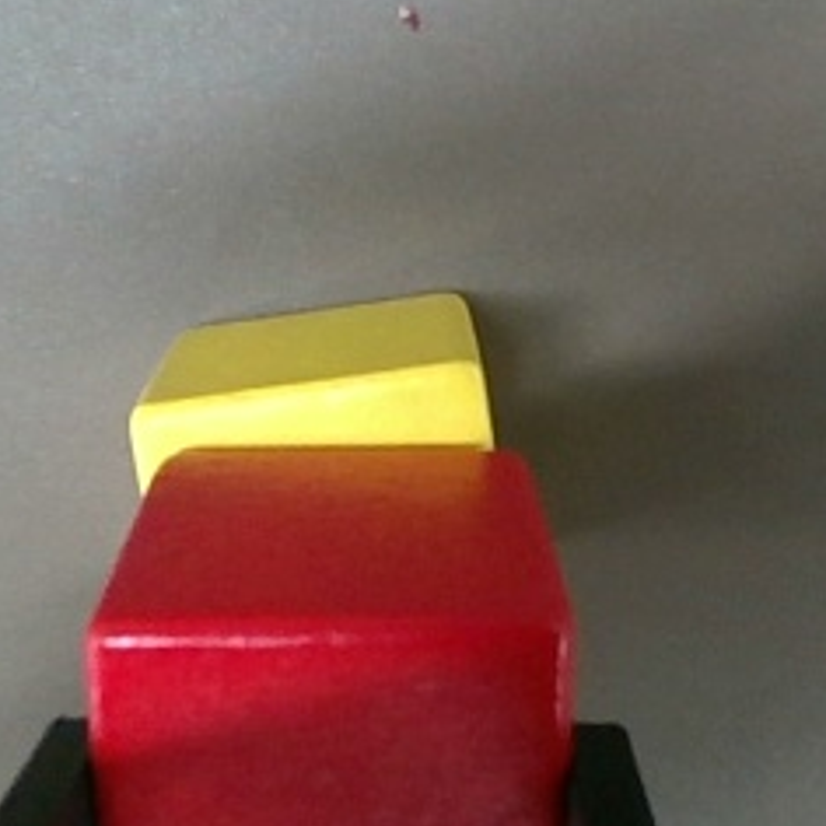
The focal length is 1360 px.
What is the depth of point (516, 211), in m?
0.228
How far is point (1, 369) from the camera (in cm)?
23.1
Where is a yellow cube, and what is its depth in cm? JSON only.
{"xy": [316, 379], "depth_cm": 19.3}
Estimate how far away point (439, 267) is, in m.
0.229
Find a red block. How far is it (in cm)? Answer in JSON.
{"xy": [330, 722], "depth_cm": 14.3}
